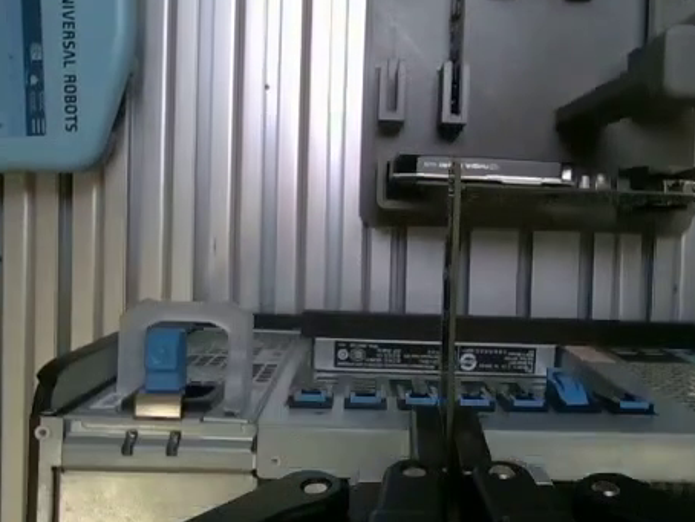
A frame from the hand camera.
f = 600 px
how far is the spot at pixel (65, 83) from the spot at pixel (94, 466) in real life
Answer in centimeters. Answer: ~21.8 cm
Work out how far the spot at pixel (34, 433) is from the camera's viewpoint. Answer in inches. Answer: ~8.2 in
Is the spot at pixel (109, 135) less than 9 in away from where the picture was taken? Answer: No
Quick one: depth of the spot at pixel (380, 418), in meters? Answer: ~0.214 m
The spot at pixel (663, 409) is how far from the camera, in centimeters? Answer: ~22.7 cm
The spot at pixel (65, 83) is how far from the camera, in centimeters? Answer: ~33.3 cm
